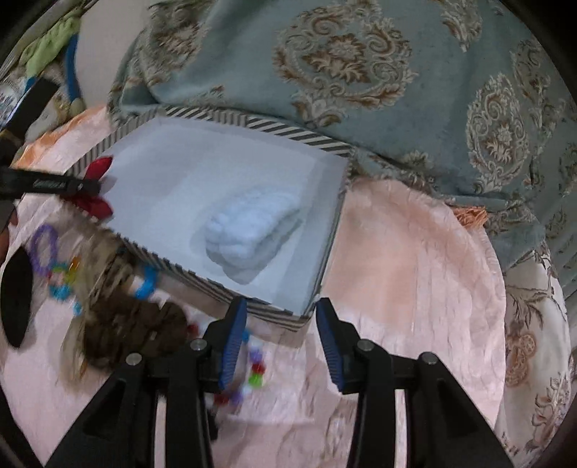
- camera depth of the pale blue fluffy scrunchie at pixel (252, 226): 0.16 m
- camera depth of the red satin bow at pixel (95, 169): 0.19 m
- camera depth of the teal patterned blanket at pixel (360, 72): 0.22 m
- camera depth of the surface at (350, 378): 0.06 m
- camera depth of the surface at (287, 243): 0.19 m
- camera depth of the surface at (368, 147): 0.27 m
